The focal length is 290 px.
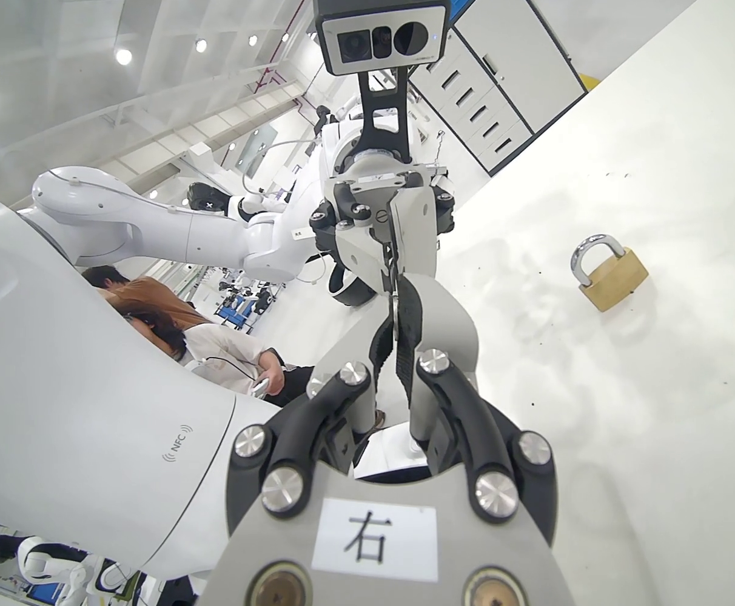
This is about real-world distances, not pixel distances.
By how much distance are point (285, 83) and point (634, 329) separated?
735.4cm

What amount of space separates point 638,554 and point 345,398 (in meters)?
0.19

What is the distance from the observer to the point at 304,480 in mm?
62

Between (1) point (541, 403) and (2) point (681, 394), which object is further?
(1) point (541, 403)

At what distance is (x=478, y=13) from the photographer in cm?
144.9

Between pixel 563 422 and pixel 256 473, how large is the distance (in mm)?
221

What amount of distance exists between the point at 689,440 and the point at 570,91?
220.8cm

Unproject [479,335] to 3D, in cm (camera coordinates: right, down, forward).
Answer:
(12.8, 3.6, 32.2)

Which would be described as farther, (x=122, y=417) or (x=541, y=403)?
(x=122, y=417)

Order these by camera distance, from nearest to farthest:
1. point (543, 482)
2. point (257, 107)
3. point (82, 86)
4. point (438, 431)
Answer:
point (543, 482)
point (438, 431)
point (82, 86)
point (257, 107)

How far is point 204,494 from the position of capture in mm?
305

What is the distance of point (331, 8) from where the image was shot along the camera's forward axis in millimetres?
125

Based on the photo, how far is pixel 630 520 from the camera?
0.468ft

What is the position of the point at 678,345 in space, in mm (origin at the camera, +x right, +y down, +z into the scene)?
(196, 27, 165)

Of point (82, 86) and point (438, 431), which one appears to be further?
point (82, 86)

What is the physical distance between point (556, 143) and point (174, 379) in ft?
2.01

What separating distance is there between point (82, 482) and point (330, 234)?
13.81 inches

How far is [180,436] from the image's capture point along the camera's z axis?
1.049 ft

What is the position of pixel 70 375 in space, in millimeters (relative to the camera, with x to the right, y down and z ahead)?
(-304, 75, 284)

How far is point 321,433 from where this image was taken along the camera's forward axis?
2.94 inches

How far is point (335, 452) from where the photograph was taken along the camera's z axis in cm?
8.0

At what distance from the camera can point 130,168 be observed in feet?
12.93

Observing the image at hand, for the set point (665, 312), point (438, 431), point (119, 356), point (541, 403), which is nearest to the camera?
point (438, 431)
